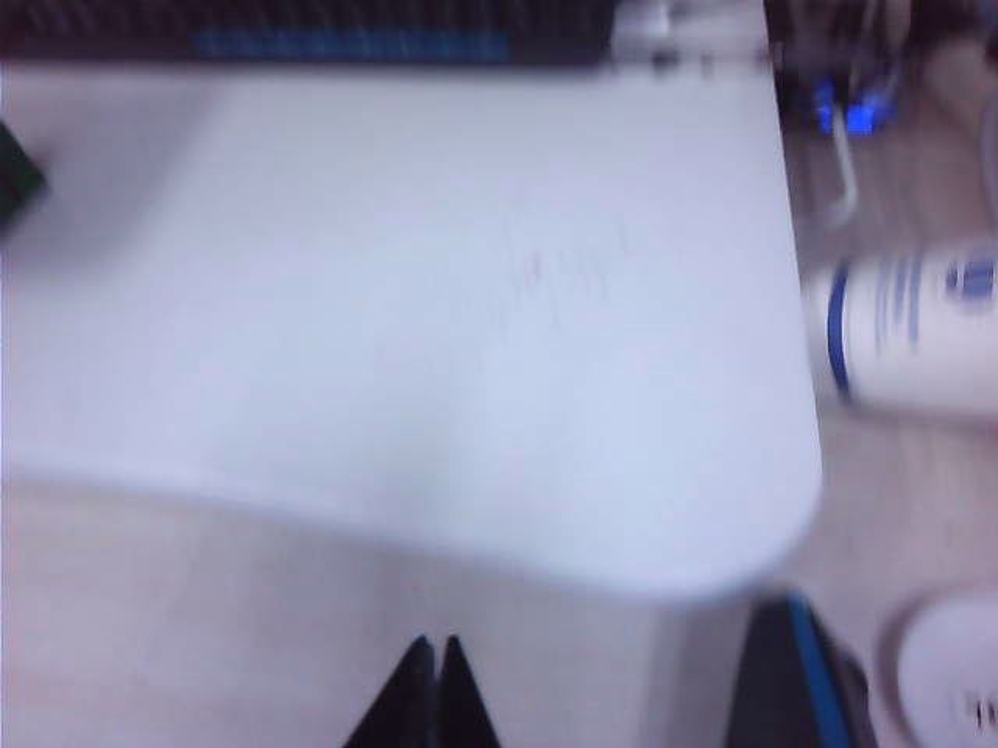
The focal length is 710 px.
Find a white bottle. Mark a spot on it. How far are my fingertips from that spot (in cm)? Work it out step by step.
Where the fingertips would meet: at (441, 647), depth ≈ 9.6 cm
White bottle: at (911, 324), depth ≈ 24.3 cm
Ahead = object depth - fingertip depth = 24.3 - 9.6 = 14.7 cm
Right of the fingertips ≈ 14.7 cm
Down from the fingertips ≈ -5.3 cm
Distance = sqrt(ahead^2 + right^2 + down^2) = sqrt(14.7^2 + 14.7^2 + (-5.3)^2) = 21.5 cm
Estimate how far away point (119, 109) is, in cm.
39.9
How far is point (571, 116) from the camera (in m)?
0.352
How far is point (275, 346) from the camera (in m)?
0.274
